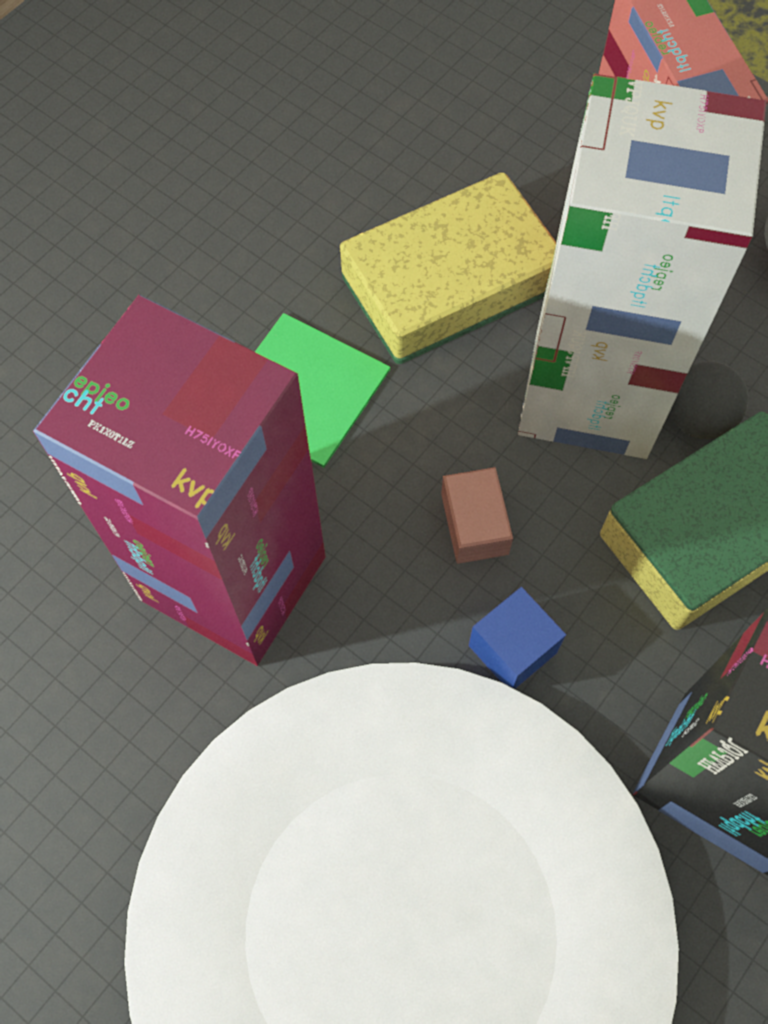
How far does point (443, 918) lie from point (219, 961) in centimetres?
10.6

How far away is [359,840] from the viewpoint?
0.54 meters

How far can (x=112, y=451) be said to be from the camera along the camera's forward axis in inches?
16.26

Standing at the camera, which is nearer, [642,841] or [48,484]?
[642,841]

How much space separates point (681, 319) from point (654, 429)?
10.3cm

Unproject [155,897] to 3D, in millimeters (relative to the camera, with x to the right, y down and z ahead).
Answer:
(-107, 181, 524)

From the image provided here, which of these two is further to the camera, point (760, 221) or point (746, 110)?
point (760, 221)

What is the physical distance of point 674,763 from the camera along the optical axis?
476 mm

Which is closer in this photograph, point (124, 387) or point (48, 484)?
point (124, 387)

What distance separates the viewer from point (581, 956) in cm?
51.8

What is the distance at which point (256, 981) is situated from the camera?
51.8 cm

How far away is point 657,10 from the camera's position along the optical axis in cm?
53.2

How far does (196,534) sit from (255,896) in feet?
0.68

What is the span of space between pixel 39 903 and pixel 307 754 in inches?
5.73

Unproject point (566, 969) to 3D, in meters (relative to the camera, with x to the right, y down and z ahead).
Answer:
(0.085, 0.212, 0.518)

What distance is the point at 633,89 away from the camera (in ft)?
1.55

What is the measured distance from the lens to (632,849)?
1.742 feet
